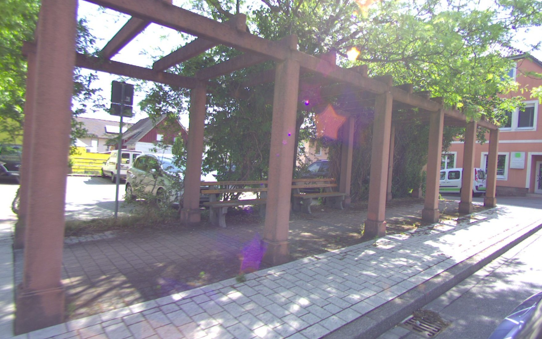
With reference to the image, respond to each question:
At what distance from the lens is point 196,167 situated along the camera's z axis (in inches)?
259

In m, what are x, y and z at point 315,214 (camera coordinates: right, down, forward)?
(1.12, 1.08, 7.78)

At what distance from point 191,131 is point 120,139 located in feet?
4.69

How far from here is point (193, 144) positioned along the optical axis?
641cm

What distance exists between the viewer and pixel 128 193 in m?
6.09

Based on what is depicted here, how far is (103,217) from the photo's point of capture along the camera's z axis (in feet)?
18.4

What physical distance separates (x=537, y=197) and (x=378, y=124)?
45.8 feet

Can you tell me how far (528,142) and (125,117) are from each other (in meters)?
22.0

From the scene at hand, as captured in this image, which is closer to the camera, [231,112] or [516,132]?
[231,112]

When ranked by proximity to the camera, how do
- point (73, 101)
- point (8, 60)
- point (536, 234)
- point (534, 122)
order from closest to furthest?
point (8, 60)
point (73, 101)
point (536, 234)
point (534, 122)

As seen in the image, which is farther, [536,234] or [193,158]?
[536,234]

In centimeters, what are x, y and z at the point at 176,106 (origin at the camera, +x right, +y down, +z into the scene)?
(-192, -125, 625)

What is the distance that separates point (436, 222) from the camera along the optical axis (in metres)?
7.30

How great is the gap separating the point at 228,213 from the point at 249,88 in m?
4.28

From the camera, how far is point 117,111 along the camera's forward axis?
6098 millimetres

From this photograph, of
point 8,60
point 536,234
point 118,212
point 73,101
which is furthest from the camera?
point 536,234

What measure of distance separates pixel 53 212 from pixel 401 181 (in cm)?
1121

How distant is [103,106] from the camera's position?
16.3 ft

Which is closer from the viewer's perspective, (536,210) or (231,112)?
(231,112)

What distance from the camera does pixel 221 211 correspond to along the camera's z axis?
8544 millimetres

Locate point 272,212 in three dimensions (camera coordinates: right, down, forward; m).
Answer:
(0.04, 1.06, 7.95)

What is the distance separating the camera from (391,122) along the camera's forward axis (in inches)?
429

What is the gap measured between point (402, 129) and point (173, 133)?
854 cm
